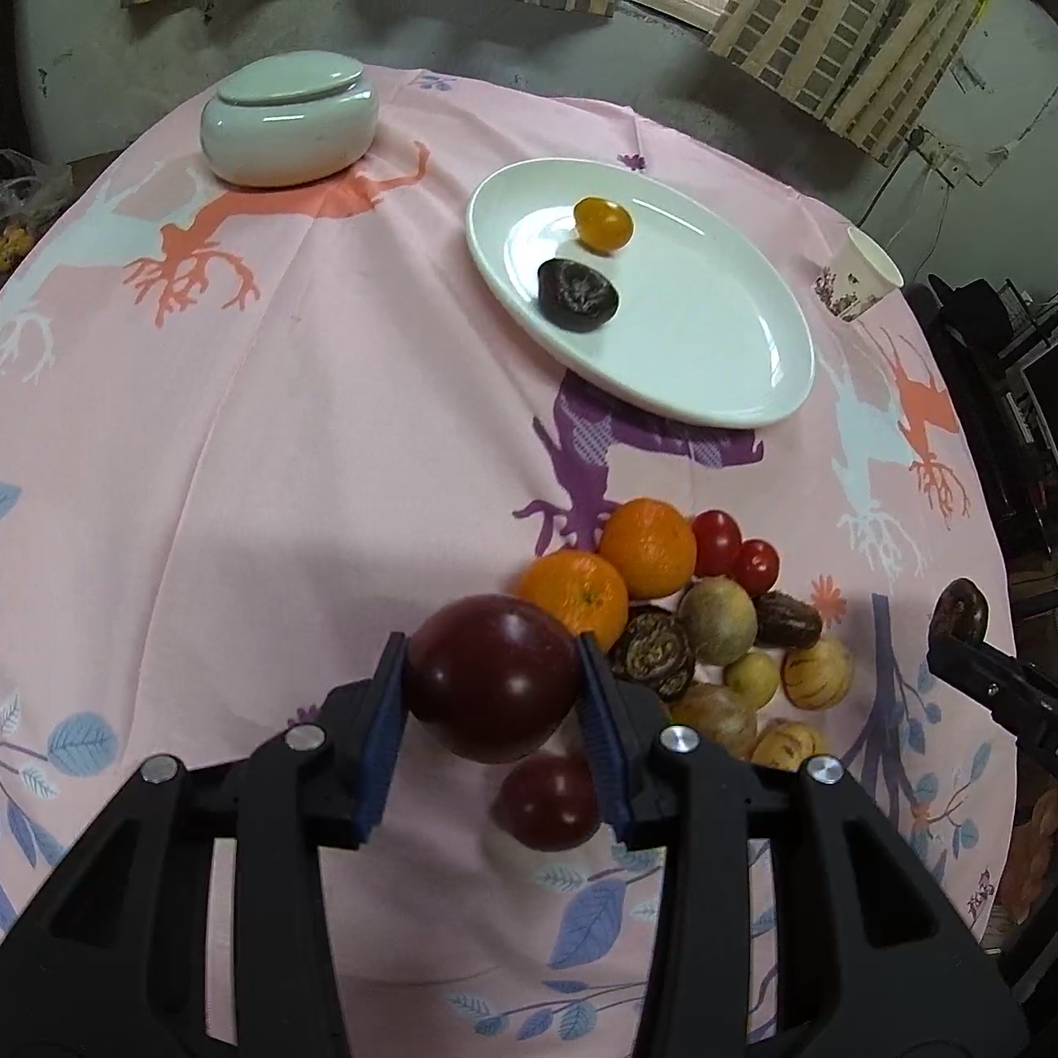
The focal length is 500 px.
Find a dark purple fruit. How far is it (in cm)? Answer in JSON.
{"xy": [491, 670], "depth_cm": 10.1}
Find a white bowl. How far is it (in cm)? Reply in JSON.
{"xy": [297, 115], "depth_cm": 23.3}
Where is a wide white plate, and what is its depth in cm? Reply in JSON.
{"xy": [709, 339], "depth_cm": 30.1}
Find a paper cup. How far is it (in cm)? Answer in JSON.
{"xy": [863, 273], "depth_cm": 30.8}
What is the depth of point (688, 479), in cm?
25.7
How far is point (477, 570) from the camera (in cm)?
21.5
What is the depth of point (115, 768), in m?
0.144
